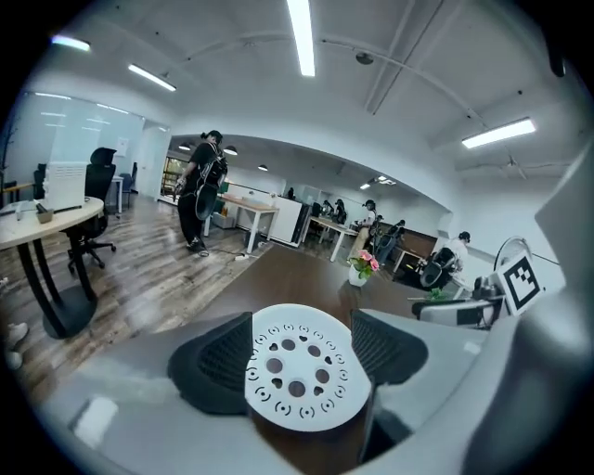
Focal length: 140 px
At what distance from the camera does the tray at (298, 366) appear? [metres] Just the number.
0.19
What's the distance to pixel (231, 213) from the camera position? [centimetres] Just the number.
292
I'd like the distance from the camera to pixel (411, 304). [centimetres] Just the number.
49
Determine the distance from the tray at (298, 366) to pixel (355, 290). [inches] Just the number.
15
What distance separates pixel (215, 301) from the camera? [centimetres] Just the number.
26
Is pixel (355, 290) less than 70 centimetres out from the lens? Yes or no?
Yes.
